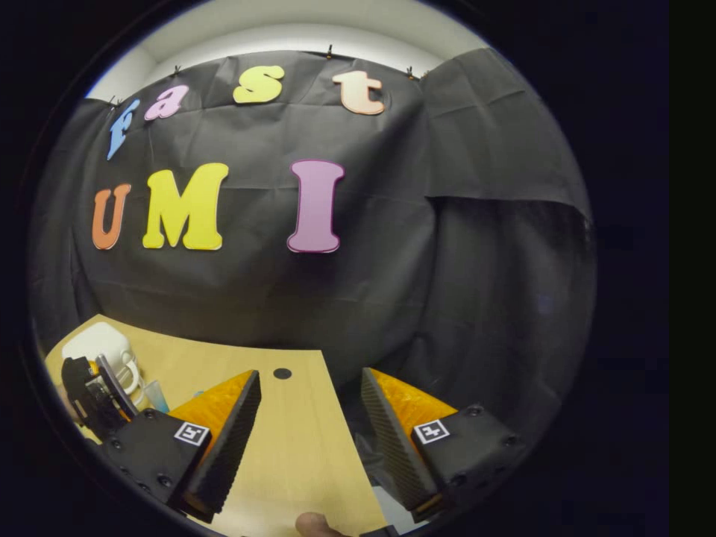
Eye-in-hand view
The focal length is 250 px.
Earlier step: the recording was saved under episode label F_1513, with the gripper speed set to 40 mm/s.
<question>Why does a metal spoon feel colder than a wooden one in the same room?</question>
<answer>Metal conducts heat away from your hand faster than wood does, so it feels colder even at the same temperature.</answer>
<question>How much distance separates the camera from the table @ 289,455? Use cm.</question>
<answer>33.7 cm</answer>
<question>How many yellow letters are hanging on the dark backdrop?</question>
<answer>There are two yellow letters on the backdrop.</answer>
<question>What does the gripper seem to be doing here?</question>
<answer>It seems to be held open over a wooden table, perhaps getting ready to pick something up, though the exact task isn't clear.</answer>
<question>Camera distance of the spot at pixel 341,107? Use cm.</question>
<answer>68.3 cm</answer>
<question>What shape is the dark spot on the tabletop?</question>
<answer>Round, like a small disc</answer>
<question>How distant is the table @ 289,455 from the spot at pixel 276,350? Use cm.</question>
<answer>45.1 cm</answer>
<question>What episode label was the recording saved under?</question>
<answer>The recording was saved under the label F_1513.</answer>
